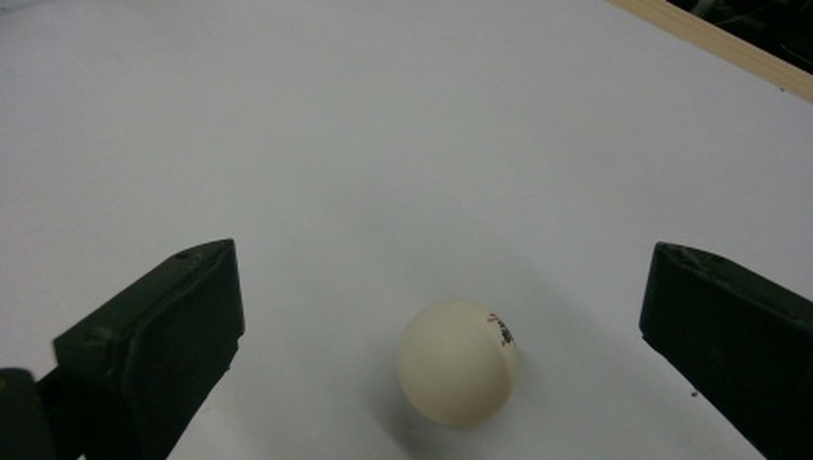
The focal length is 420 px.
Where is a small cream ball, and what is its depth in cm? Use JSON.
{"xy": [461, 363], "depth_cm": 12.4}
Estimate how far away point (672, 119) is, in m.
0.243
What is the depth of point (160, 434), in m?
0.062
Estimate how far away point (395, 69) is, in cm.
24.5
